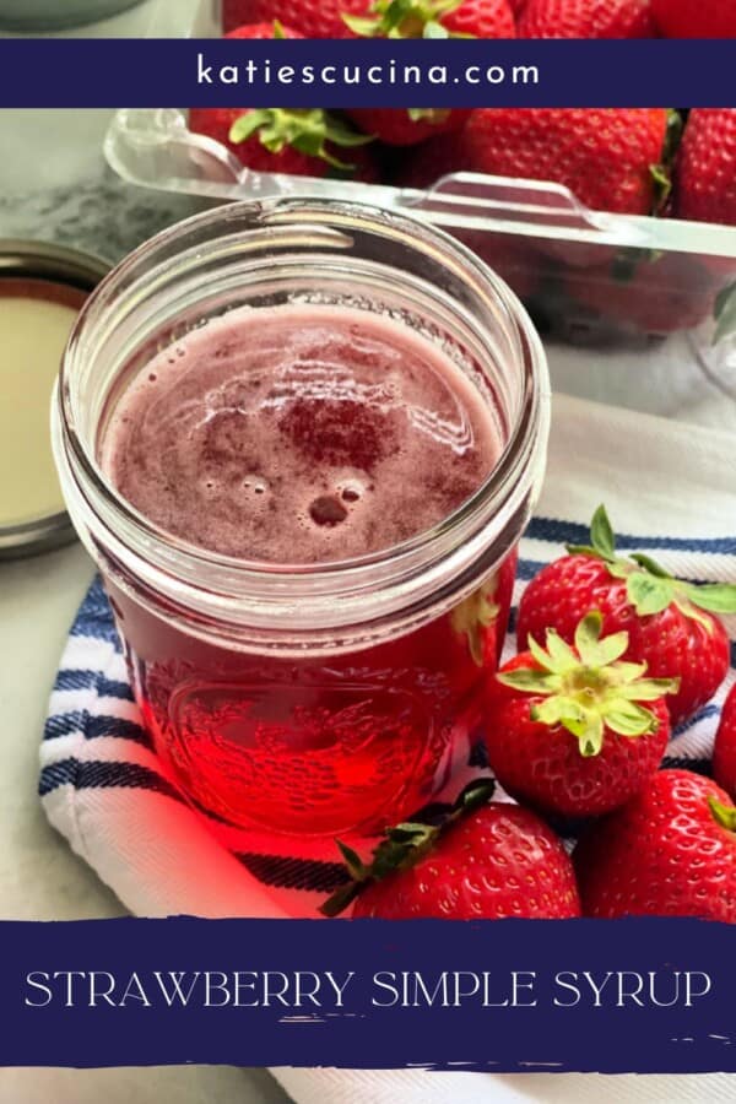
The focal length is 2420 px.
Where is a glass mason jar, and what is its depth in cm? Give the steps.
Pixel: (328, 631)
Opposite edges: (293, 199), (318, 832)
Size in pixels = √((318 − 293)² + (832 − 199)²) = 633 px
Physical size ≈ 11.1 cm
Distance from the camera = focal length × physical size ÷ size in pixels = 2420 × 11.1 ÷ 633 = 42.4 cm
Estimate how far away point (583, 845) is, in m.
0.434
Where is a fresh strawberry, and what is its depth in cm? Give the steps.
Pixel: (556, 152)
Opposite edges: (421, 147), (659, 155)
Size in pixels = √((659 − 421)² + (155 − 147)²) = 238 px
Physical size ≈ 5.0 cm
Distance from the camera = focal length × physical size ÷ size in pixels = 2420 × 5.0 ÷ 238 = 50.8 cm
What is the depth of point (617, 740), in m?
0.415
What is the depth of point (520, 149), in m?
0.512
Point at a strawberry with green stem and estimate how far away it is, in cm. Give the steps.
Pixel: (464, 866)
Opposite edges: (324, 905), (569, 859)
Size in pixels = √((569 − 324)² + (905 − 859)²) = 249 px
Physical size ≈ 4.3 cm
Distance from the camera = focal length × physical size ÷ size in pixels = 2420 × 4.3 ÷ 249 = 41.8 cm
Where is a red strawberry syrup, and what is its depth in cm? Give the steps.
Pixel: (307, 501)
Opposite edges: (292, 309), (322, 832)
Size in pixels = √((322 − 292)² + (832 − 309)²) = 524 px
Physical size ≈ 9.2 cm
Distance from the camera = focal length × physical size ÷ size in pixels = 2420 × 9.2 ÷ 524 = 42.5 cm
